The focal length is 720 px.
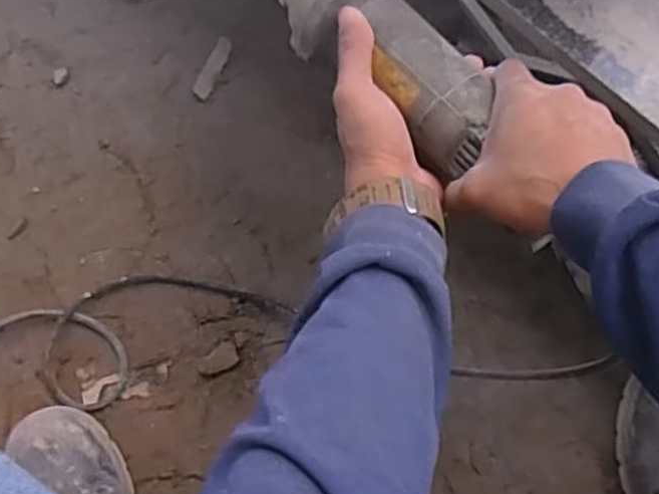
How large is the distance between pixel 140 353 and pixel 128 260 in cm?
9.1

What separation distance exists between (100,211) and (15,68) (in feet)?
0.58

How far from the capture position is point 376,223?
384 mm

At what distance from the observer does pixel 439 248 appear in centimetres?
39.5

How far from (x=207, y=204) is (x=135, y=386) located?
0.18m

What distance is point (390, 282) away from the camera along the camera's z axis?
13.96 inches

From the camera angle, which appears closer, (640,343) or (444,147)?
(640,343)

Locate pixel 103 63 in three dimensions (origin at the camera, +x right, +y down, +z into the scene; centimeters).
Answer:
(-22.8, -18.4, 74.9)

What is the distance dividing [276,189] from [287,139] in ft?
0.17

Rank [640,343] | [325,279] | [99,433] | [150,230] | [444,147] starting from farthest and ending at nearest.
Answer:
1. [150,230]
2. [99,433]
3. [444,147]
4. [325,279]
5. [640,343]

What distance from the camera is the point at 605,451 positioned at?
0.63m

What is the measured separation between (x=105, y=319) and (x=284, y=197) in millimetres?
206

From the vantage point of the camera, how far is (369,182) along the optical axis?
1.349 ft

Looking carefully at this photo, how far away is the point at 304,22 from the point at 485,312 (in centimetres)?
33.6

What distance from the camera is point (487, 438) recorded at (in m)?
0.65

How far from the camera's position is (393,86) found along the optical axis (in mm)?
444

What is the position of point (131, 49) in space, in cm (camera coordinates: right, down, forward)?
(-20.0, -19.9, 75.2)

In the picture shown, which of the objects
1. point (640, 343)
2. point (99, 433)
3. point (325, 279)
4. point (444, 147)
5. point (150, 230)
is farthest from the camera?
point (150, 230)

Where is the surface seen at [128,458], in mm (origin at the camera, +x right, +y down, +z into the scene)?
(-181, 191, 650)

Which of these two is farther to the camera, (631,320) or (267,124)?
(267,124)

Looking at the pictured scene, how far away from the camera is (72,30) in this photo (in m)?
0.76

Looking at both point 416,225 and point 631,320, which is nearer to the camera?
point 631,320

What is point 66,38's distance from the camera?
0.76m
